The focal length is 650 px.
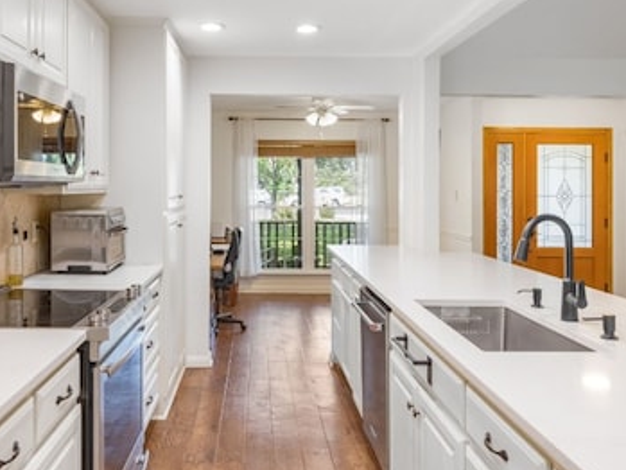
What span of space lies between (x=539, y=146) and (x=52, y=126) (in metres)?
6.59

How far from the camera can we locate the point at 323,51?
4741 millimetres

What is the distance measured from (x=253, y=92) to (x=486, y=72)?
6.22 feet

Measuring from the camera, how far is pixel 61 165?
256 centimetres

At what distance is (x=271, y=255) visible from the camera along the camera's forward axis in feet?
29.2

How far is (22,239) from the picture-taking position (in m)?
3.07

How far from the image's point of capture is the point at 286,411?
3.95 meters

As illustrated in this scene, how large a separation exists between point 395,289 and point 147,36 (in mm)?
2159

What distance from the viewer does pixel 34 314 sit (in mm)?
2283

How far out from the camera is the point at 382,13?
3.82 meters

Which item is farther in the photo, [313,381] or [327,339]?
[327,339]

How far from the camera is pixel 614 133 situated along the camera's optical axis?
26.4ft

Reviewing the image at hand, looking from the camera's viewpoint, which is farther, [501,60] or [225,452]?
[501,60]

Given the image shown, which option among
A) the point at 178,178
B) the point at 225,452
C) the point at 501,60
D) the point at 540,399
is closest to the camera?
the point at 540,399

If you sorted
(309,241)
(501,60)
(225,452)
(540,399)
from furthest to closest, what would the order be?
(309,241) > (501,60) > (225,452) > (540,399)

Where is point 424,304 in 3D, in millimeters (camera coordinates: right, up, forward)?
(448, -283, 2670)

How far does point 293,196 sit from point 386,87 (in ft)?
13.2

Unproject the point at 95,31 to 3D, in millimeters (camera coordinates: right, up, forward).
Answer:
(-1169, 1092, 3452)

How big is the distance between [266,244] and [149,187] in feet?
16.8

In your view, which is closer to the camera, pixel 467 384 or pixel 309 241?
pixel 467 384

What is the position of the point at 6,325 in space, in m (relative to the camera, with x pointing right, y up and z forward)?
(-1.03, -0.30, 2.11)

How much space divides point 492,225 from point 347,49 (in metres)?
3.70

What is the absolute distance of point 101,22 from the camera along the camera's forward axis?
11.7 ft
